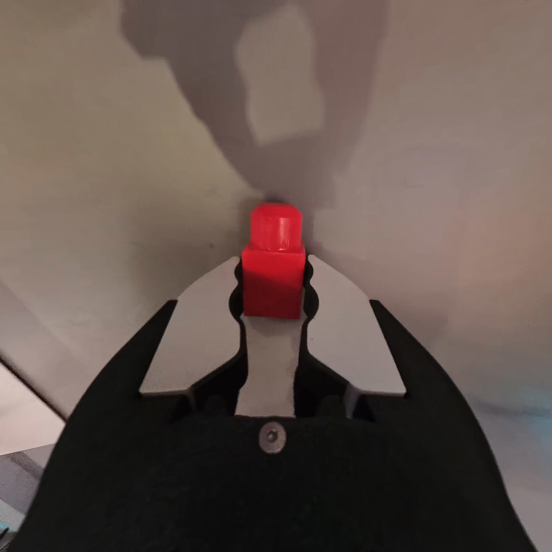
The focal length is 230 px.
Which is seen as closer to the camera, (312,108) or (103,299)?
(312,108)

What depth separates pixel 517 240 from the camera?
13.2 centimetres

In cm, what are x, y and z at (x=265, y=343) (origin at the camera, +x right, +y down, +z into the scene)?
(-0.8, 5.0, 17.4)

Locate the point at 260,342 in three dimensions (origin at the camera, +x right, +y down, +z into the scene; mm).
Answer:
(-12, 50, 174)

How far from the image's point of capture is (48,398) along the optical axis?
215 mm

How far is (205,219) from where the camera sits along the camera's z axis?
0.138 metres

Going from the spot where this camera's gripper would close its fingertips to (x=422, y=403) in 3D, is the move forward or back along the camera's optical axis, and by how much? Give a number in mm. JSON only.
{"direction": "back", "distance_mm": 84}

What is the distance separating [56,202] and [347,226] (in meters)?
0.175

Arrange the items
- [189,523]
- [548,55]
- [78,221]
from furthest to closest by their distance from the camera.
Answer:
1. [78,221]
2. [548,55]
3. [189,523]

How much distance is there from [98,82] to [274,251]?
0.120 meters

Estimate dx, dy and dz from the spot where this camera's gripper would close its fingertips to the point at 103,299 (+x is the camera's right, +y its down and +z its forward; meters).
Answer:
(-0.122, 0.026, 0.023)

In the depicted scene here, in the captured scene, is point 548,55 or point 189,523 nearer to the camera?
point 189,523

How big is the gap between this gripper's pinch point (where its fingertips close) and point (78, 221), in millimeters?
123

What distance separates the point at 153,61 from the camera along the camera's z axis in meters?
0.109

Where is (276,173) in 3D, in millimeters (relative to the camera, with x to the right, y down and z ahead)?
(0, -55, 126)

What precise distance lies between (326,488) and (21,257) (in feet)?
0.722

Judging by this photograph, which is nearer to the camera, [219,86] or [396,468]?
[396,468]

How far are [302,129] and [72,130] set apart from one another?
0.122m

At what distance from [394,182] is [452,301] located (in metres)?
0.087

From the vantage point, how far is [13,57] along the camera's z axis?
0.366 feet

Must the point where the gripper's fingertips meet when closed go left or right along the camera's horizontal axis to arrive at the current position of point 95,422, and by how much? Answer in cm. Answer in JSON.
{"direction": "left", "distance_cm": 4.2}

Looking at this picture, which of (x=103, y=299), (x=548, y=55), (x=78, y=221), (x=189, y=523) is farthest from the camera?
(x=103, y=299)

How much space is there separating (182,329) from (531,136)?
180mm

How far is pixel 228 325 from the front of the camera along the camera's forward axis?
0.082 metres

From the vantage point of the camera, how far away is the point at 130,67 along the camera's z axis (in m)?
0.111

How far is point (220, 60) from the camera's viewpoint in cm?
10.8

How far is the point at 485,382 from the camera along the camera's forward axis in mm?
175
